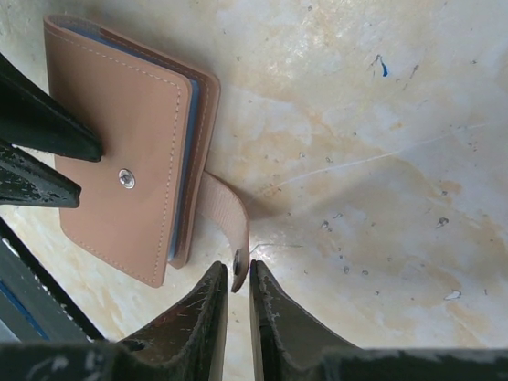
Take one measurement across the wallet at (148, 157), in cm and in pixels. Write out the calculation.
Physical size: about 10.7 cm
Edge pixels: (139, 44), (159, 286)
Size in the image = sqrt((159 - 139)^2 + (286 - 44)^2) = 243 px
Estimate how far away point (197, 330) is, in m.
0.083
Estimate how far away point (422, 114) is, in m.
0.118
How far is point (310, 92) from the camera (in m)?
0.132
